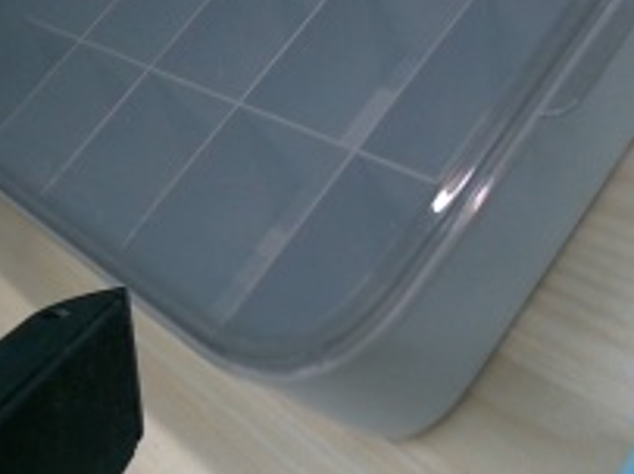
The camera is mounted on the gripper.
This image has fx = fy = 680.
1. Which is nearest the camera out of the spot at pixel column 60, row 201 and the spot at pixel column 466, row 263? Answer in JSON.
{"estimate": "spot at pixel column 466, row 263"}
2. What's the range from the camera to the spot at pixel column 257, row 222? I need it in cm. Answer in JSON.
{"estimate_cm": 19.5}
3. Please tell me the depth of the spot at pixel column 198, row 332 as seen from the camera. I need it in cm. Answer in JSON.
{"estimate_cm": 18.4}
